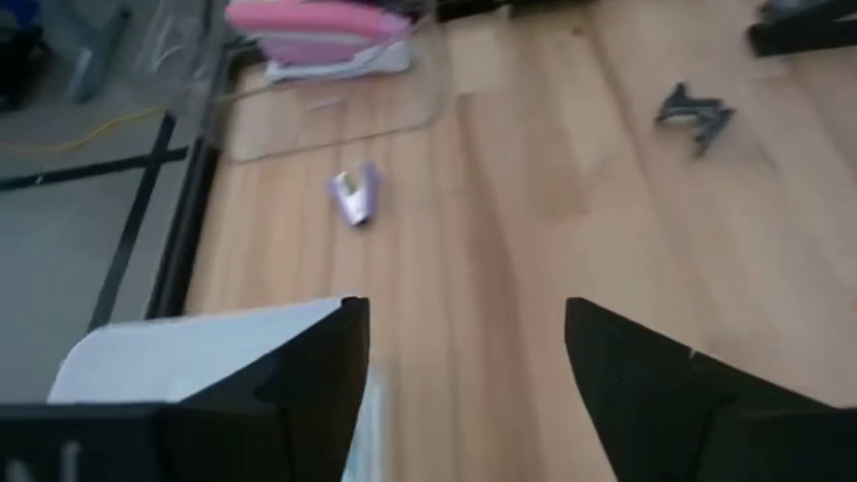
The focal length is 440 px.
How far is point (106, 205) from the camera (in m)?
1.713
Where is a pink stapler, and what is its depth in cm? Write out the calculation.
Pixel: (323, 39)
Edge pixels: (257, 40), (406, 40)
Span in pixels = 406 - 257 = 149 px
True span ≈ 15.2 cm
Distance = focal length × true span / span in pixels = 440 × 15.2 / 149 = 44.9 cm
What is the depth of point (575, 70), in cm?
40.5
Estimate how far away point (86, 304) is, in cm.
149.3
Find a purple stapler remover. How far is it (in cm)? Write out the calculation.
Pixel: (352, 186)
Edge pixels: (339, 204), (376, 186)
Span in pixels = √((376 - 339)² + (204 - 186)²) = 41 px
True span ≈ 3.6 cm
Distance = focal length × true span / span in pixels = 440 × 3.6 / 41 = 38.6 cm
